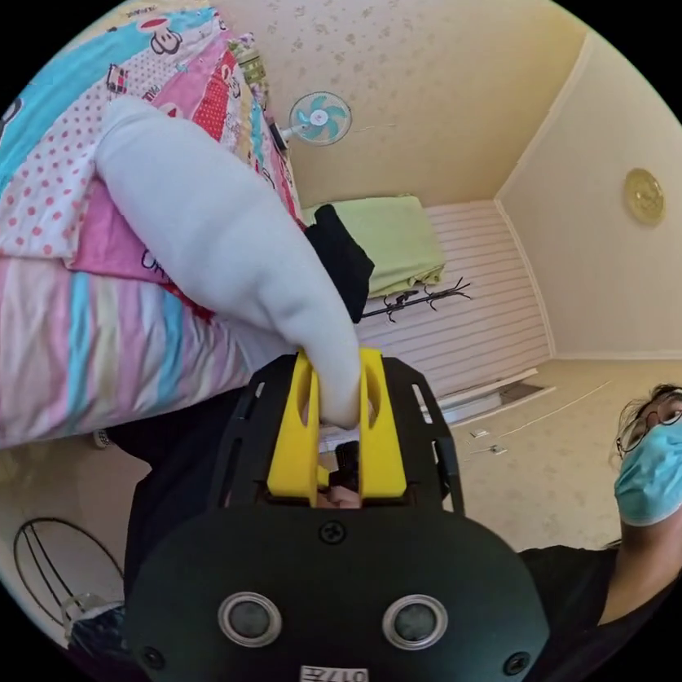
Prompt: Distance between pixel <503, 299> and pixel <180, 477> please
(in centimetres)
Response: Straight line: 301.7 cm.

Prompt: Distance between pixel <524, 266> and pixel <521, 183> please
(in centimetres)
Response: Straight line: 102.5 cm.

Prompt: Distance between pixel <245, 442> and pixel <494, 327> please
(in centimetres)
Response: Straight line: 281.1 cm.

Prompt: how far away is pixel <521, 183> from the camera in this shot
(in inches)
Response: About 67.5 in from the camera.

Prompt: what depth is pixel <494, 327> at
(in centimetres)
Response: The depth is 225.4 cm.

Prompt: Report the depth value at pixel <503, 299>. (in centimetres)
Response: It's roughly 226.8 cm from the lens.

